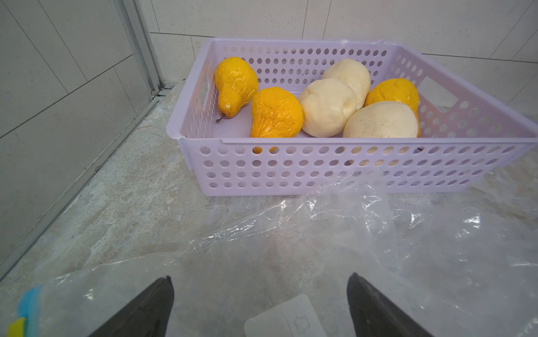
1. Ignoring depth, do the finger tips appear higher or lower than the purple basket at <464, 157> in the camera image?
lower
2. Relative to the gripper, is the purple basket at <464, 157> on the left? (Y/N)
N
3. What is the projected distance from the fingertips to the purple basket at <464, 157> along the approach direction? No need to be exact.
0.11 meters
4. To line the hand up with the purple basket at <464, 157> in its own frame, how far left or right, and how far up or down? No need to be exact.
right: 0.20 meters and up: 0.02 meters
